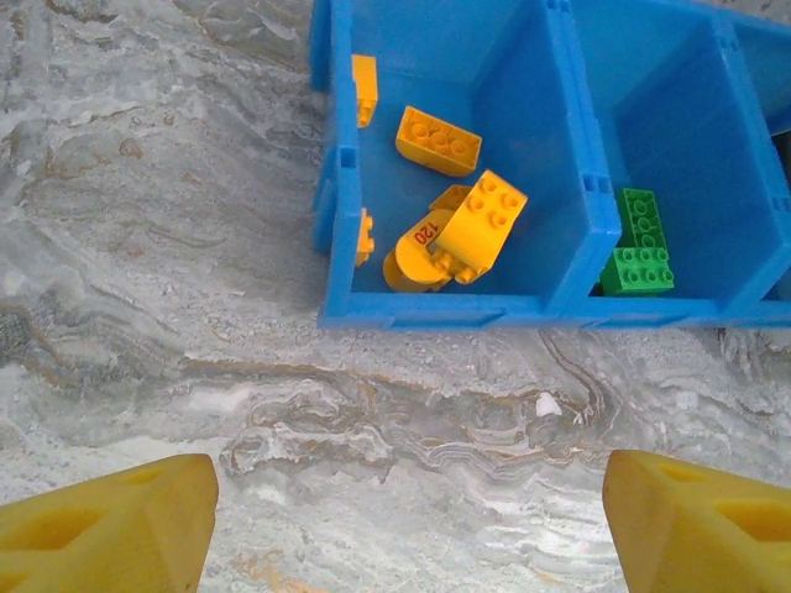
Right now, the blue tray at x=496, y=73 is 346 millimeters from the gripper tips.
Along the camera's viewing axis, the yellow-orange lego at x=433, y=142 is 363 millimeters out.
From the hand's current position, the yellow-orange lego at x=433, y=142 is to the right.
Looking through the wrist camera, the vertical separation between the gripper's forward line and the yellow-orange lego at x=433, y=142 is 20 millimeters up.
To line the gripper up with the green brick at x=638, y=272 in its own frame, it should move 166 millimeters right and 62 millimeters down.
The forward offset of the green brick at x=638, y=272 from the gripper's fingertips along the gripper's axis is 255 millimeters.
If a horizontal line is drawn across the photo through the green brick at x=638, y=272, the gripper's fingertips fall below it.
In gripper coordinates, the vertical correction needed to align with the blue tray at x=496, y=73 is 67 millimeters up.
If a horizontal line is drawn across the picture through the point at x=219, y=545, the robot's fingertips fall above it.
